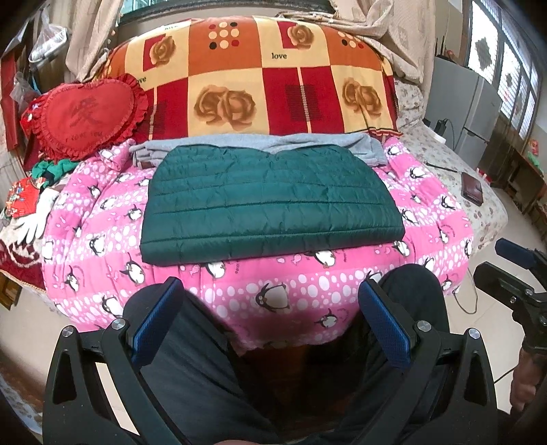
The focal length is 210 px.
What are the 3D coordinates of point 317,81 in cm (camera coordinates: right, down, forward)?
(16.8, -51.4, 62.0)

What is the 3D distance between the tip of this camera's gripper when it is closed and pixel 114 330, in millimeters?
95

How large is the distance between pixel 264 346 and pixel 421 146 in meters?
0.877

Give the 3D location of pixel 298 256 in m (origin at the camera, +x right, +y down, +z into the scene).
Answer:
(0.047, 0.054, 0.352)

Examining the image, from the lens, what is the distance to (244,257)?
1.030 feet

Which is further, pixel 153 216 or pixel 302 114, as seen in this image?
pixel 302 114

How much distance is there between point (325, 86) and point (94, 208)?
2.730 feet

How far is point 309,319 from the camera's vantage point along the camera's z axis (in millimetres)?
352

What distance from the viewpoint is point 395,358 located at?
0.062m

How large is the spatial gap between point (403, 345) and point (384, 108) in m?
0.876

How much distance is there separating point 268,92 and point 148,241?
605mm

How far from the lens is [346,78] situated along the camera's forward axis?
62.4cm

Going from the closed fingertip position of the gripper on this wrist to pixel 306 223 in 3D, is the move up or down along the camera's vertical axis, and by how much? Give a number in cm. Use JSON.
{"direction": "up", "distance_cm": 3.7}

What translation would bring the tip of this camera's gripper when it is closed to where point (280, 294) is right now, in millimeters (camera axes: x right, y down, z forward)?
(17, 78, 198)

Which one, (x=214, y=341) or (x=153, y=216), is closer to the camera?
(x=214, y=341)

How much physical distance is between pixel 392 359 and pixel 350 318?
35.5 cm

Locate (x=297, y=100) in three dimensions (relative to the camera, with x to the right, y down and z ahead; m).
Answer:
(0.093, -0.429, 0.635)

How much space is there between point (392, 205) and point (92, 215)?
2.223 ft

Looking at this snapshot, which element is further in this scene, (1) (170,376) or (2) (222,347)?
(2) (222,347)

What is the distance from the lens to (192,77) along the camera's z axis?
0.556m

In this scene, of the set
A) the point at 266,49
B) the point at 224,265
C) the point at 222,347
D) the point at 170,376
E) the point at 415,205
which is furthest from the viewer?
the point at 266,49

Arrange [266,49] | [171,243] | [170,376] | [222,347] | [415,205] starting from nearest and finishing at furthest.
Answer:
[170,376] < [222,347] < [171,243] < [415,205] < [266,49]

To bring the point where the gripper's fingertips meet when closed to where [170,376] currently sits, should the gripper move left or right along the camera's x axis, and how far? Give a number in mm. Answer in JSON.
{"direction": "left", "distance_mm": 108}

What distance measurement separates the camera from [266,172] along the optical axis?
0.354 meters

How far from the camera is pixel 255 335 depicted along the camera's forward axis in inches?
13.76

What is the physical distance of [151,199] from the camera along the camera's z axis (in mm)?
311

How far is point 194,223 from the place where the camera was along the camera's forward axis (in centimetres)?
28.5
